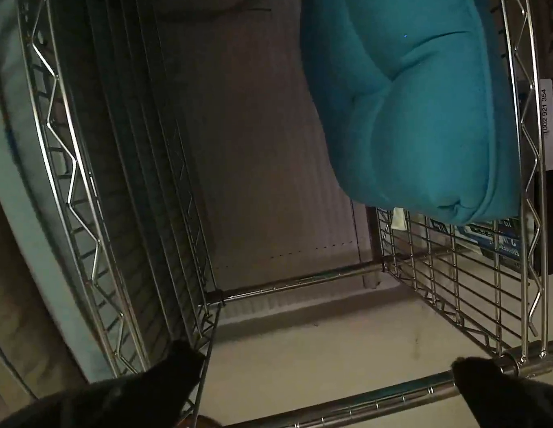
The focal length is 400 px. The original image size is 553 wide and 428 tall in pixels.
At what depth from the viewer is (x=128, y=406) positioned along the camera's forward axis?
0.083 meters

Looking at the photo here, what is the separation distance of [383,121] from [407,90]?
0.183ft

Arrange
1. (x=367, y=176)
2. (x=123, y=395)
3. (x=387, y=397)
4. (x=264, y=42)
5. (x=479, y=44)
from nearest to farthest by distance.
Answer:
(x=123, y=395), (x=479, y=44), (x=387, y=397), (x=367, y=176), (x=264, y=42)

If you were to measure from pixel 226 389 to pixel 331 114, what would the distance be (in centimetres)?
63.2

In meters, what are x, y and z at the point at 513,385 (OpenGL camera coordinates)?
(0.055, -0.039, -0.080)

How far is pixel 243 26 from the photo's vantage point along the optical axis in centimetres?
84.1

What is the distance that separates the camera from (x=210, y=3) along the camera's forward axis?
832 millimetres

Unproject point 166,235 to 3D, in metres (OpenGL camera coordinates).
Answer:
(-0.152, -0.027, -0.557)

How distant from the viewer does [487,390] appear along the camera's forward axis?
0.280 feet

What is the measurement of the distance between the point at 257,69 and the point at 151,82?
27.1cm

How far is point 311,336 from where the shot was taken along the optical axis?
85.2cm

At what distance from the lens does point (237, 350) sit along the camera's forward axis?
847 mm

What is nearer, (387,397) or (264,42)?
(387,397)

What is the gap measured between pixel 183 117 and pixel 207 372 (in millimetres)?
550

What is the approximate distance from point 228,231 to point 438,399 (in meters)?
0.644

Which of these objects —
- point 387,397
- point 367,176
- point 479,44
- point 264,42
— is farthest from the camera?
point 264,42

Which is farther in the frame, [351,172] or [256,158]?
[256,158]

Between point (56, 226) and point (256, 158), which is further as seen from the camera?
point (256, 158)

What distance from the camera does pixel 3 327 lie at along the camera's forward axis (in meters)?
0.352

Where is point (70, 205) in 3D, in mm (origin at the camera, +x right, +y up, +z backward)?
(-151, 8, -294)

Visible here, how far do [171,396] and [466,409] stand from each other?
1.057m

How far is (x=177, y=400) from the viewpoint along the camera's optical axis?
98 mm

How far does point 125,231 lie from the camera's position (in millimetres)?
407
